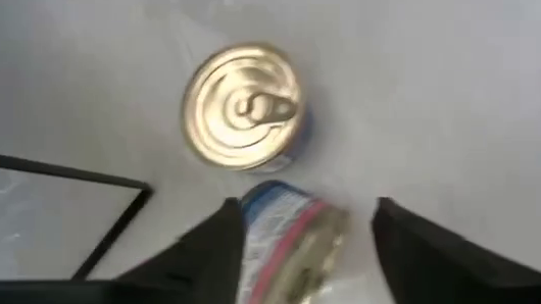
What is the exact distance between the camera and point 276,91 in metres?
0.203

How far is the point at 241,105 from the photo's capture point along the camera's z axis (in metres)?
0.208

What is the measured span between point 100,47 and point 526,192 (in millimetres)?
363

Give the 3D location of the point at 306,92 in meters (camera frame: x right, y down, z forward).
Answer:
(0.027, -0.044, 0.245)

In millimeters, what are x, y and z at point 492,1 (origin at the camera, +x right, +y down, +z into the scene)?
(148, -100, 216)

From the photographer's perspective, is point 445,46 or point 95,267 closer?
point 445,46

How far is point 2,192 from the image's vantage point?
12.78 inches

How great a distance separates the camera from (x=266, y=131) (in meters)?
0.199

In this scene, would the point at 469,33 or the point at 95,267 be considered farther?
the point at 95,267

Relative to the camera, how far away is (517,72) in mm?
203

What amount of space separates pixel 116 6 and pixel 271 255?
0.298 metres

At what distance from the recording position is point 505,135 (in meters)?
0.198

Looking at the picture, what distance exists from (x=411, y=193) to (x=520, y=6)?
0.140 metres

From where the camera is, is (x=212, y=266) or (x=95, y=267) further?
(x=95, y=267)

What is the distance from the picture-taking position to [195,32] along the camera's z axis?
28.9 centimetres

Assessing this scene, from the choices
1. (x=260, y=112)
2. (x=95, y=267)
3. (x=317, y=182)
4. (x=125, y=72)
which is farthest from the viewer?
(x=125, y=72)

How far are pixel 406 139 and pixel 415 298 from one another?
15.6 cm

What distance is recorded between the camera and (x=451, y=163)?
0.204m

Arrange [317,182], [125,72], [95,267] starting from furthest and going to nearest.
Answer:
[125,72] > [95,267] > [317,182]

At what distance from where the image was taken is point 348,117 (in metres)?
0.231

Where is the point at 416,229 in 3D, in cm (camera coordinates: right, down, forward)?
(3.6, 1.9, 8.0)

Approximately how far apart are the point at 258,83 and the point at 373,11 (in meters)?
0.107

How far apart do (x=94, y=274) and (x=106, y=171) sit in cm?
8.6
